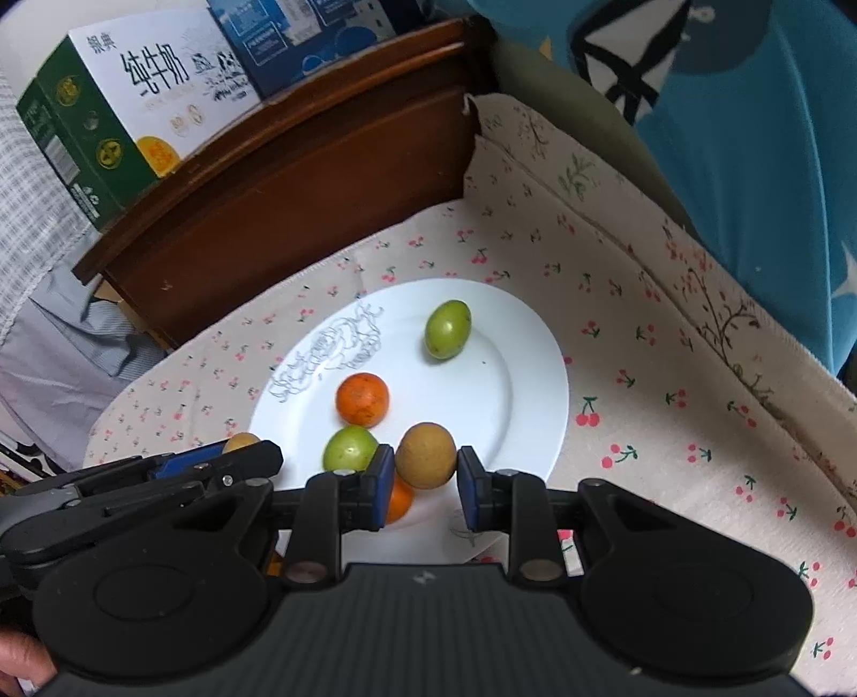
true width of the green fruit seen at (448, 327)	2.5 cm
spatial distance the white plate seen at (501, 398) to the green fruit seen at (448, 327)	5.1 cm
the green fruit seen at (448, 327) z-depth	22.9 cm
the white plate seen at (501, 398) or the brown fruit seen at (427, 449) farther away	the white plate
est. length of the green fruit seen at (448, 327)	3.7 cm
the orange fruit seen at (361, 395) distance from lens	22.1 cm
